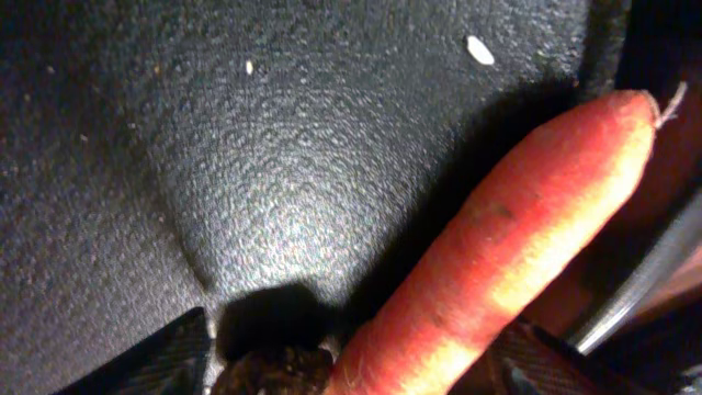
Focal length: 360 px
Give me the in-plane correction for aiming the gripper at the round black tray @ <219, 165>.
Translate 26 millimeters left and 46 millimeters up.

How much must you move, and which ways, to put your fingers on the long orange carrot @ <495, 252>?
Head 30 millimeters right, 31 millimeters up and 12 millimeters back.

